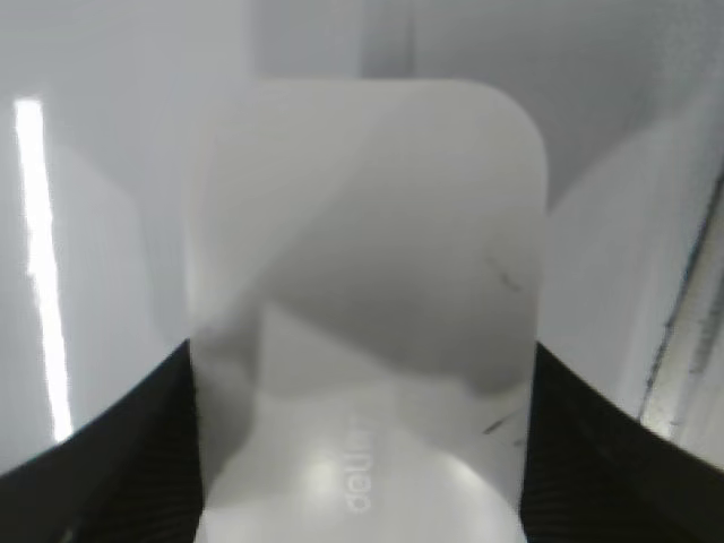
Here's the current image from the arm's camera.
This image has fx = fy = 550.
Q: Please give distance of the spot at pixel <95, 321> from the spot at pixel <14, 386>. (in m)
A: Approx. 0.04 meters
Q: does the spot at pixel <172, 217> exceed 0.089 meters in distance from the camera
Reply YES or NO.
A: YES
Q: Which is further into the scene, the spot at pixel <406, 494> or the spot at pixel <14, 386>?
A: The spot at pixel <14, 386>
Q: Report the depth value at the spot at pixel <496, 404>. (in m)
A: Approx. 0.10 meters
Q: What is the true 3D distance from the spot at pixel <661, 327> to the spot at pixel <431, 350>? (in m)
A: Approx. 0.10 meters
